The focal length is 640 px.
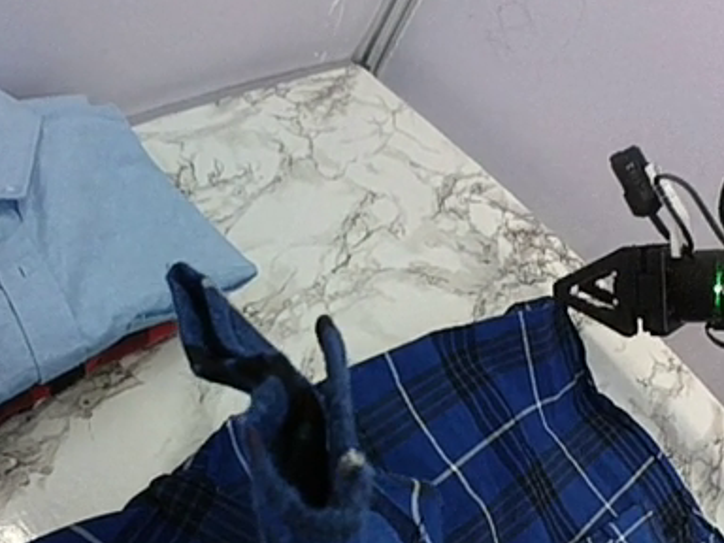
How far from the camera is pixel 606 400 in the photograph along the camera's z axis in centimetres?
54.2

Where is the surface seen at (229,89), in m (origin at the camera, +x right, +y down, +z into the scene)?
(-0.138, -0.193, 0.644)

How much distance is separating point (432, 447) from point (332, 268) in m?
0.178

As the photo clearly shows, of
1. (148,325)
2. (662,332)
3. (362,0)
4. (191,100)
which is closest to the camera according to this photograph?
(148,325)

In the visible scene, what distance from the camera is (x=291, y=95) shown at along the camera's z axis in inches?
26.81

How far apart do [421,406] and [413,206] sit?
247 millimetres

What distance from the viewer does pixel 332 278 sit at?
1.726 feet

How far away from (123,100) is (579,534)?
21.20 inches

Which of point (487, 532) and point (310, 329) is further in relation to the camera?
point (310, 329)

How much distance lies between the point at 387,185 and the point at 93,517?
43.3 centimetres

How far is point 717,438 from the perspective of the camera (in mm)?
601

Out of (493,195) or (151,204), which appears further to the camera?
(493,195)

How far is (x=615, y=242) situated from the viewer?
0.726m

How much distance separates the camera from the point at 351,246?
56.0cm

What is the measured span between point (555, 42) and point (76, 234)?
56.5cm

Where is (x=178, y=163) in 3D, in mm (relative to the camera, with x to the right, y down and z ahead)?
(-162, -97, 543)

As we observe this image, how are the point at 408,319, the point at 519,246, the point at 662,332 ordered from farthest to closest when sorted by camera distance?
the point at 519,246, the point at 408,319, the point at 662,332

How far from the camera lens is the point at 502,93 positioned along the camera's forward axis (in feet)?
2.449

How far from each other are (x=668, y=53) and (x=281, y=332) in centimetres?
49.5

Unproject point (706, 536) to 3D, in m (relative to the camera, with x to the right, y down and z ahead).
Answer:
(0.320, 0.237, 0.492)

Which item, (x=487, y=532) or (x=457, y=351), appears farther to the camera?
(x=457, y=351)

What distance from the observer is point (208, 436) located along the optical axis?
393mm

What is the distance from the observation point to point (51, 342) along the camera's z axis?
0.998ft
